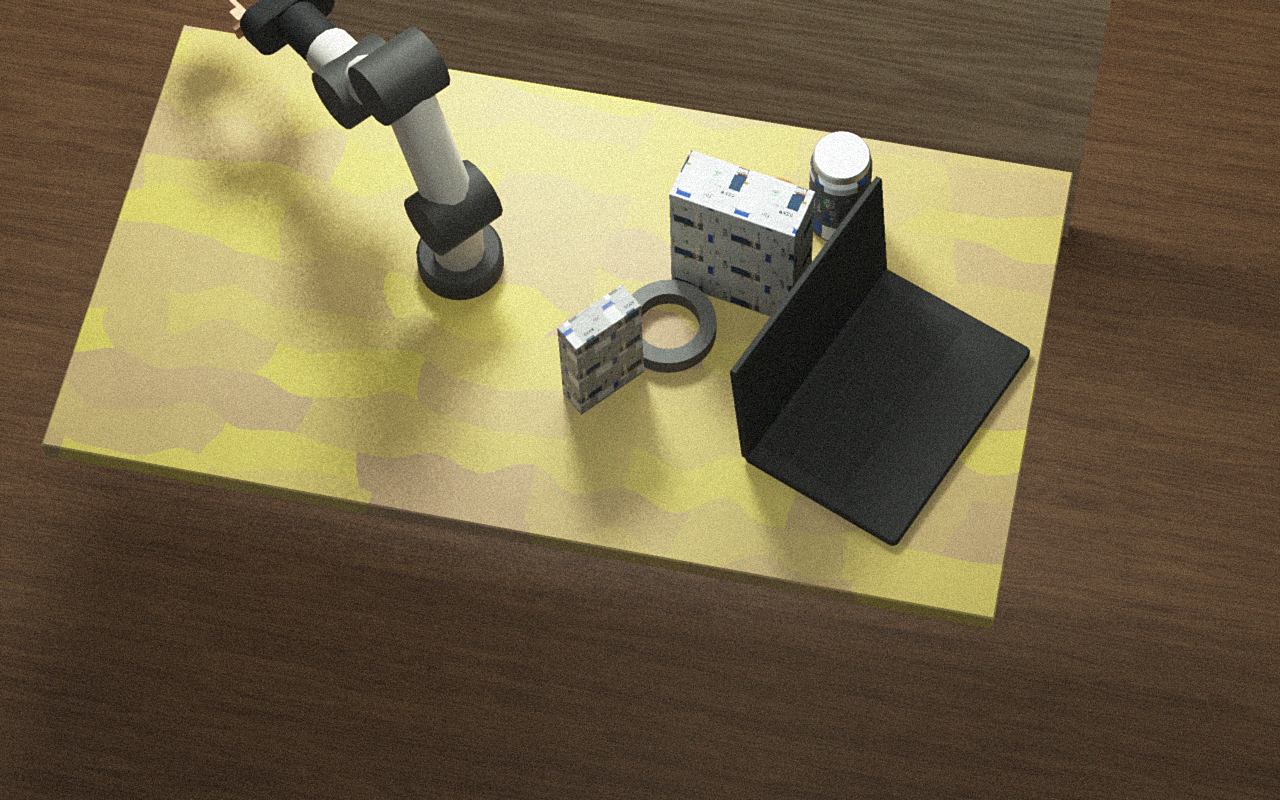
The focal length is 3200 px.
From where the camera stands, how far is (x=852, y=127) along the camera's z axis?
4580mm

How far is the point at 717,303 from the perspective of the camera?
3.866 m

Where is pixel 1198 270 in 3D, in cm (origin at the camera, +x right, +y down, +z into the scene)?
(81.7, -18.9, 468.2)

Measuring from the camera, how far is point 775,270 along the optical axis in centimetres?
375.5

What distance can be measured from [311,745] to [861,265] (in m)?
1.108

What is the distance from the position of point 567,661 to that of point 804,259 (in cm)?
86.7

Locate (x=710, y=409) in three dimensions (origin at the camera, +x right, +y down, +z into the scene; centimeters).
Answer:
(8.4, 1.1, 379.8)

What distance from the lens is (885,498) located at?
3.723 m

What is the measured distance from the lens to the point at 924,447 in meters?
3.754

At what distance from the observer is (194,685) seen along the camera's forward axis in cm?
440.4

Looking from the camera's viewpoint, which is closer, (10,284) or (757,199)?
(757,199)

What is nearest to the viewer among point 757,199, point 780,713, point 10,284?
point 757,199

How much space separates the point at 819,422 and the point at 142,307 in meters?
0.834

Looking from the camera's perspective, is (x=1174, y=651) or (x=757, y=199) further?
(x=1174, y=651)

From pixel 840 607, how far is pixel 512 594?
1.498 feet

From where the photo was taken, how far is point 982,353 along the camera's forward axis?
381.2 cm

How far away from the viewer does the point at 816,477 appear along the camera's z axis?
3.738m
